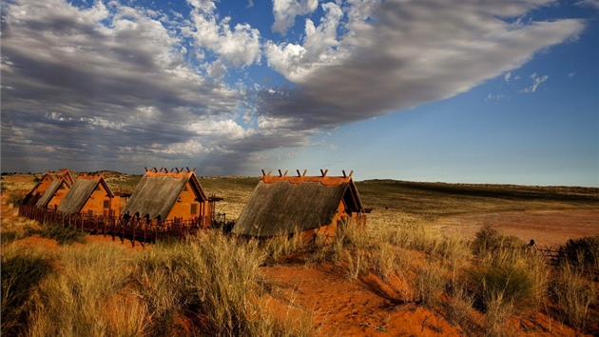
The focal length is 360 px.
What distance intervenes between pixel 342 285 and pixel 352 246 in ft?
10.1

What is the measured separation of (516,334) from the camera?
249 inches

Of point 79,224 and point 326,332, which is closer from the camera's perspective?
point 326,332

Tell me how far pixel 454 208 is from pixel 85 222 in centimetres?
4995

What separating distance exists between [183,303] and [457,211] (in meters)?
53.1

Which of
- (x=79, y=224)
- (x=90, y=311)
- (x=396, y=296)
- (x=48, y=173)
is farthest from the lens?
(x=48, y=173)

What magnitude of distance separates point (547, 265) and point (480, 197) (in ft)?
243

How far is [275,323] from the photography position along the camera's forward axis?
4809 millimetres

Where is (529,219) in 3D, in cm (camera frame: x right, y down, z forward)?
(2870, 636, 4516)

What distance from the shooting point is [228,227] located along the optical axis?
75.6ft

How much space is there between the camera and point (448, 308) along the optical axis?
22.1 ft

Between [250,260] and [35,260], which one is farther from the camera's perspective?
[35,260]

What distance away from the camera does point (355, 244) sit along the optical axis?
10.6 metres

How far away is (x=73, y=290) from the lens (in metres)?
6.50

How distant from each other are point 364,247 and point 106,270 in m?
6.43

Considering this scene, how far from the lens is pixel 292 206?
1678 cm

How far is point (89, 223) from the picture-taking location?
2419cm

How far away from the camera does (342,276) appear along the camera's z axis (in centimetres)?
805

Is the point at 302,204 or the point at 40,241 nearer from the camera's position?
the point at 302,204

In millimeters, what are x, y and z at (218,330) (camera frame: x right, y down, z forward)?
(-1115, 2223, 4953)

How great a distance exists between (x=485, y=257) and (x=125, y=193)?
32.3 m

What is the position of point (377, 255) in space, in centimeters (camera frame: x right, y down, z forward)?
(192, 213, 884)

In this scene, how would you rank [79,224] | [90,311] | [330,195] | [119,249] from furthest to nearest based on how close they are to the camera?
[79,224] → [330,195] → [119,249] → [90,311]
